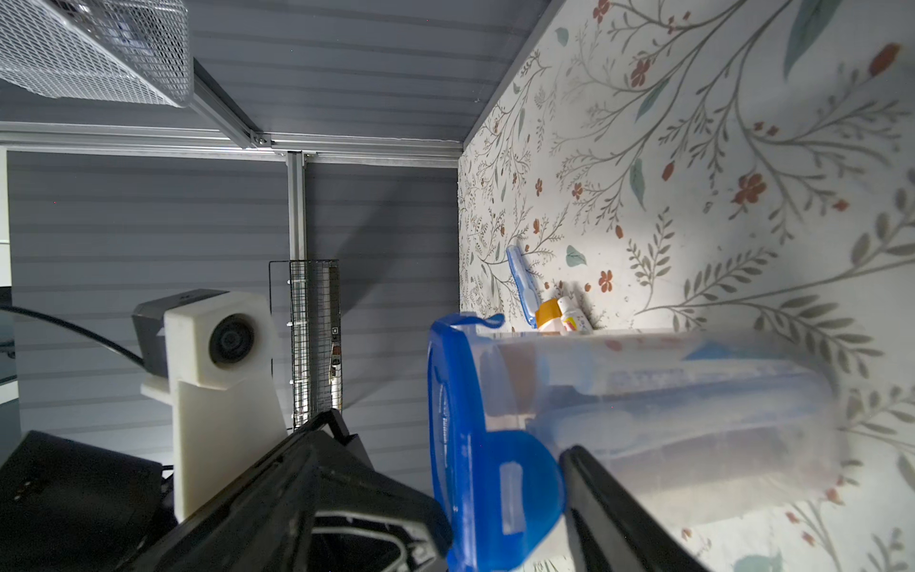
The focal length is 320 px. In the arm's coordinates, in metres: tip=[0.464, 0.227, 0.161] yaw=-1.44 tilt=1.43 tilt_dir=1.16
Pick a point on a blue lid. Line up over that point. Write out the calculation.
Blue lid: at (472, 454)
Going straight down, the gripper lands at: (812, 436)
Offset right in the image ~ 0.013 m, after correcting for the viewing angle (in raw pixels, the point is left of the landing spot)
Offset up in the image ~ 0.007 m, after correcting for the viewing angle (in raw pixels, the point is below the landing spot)
Image right, in the arm's axes = (cos(yaw), sin(yaw)) = (cos(-1.44), sin(-1.44)) = (0.130, -0.991)
Image up, in the arm's axes = (-sin(yaw), cos(yaw)) = (0.991, 0.130)
Move = offset right * image right + offset up * image up = 0.013 * (0.130, -0.991) + 0.007 * (0.991, 0.130) = (0.009, -0.012) m
Target = tip + move = (0.464, 0.227) + (0.009, -0.012) = (0.473, 0.215) m
Distance to move = sqrt(0.009**2 + (-0.012)**2) = 0.015 m
Lined up before the move (within 0.02 m)? 0.015 < 0.02, so yes
